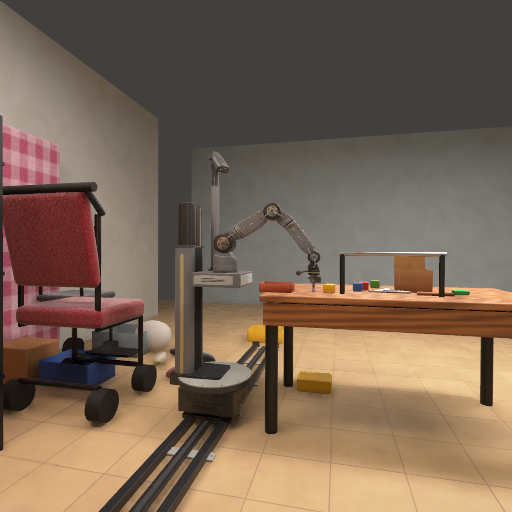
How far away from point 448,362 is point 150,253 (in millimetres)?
3945

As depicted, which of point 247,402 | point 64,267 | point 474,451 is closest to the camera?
point 474,451

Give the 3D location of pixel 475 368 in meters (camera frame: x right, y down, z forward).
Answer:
(1.846, 0.946, 2.890)

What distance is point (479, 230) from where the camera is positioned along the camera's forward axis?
5599 millimetres

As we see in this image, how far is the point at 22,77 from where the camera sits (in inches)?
117.53

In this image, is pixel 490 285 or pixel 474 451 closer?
pixel 474 451

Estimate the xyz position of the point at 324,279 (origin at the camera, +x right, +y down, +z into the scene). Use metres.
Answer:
(1.232, 0.423, 6.179)

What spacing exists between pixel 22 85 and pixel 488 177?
6.343m

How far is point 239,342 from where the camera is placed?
369.1 centimetres

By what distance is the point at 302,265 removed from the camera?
6268 mm

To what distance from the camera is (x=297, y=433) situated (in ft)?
6.026

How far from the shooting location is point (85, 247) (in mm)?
1882

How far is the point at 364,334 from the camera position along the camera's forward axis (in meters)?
4.080

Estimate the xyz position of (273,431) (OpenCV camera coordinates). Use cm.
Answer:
(9.3, 93.4, 182.9)

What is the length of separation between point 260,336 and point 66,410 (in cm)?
198.4

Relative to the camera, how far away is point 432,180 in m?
5.755

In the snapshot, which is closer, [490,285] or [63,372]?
[63,372]

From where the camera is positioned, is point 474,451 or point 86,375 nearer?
point 474,451

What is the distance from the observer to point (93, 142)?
3.856m

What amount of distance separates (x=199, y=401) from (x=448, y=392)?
172.7cm

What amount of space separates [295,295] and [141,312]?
114.5 centimetres

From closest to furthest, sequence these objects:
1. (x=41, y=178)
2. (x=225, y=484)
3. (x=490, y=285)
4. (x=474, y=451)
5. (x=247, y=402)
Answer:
(x=225, y=484) < (x=474, y=451) < (x=247, y=402) < (x=41, y=178) < (x=490, y=285)

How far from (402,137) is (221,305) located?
429.9cm
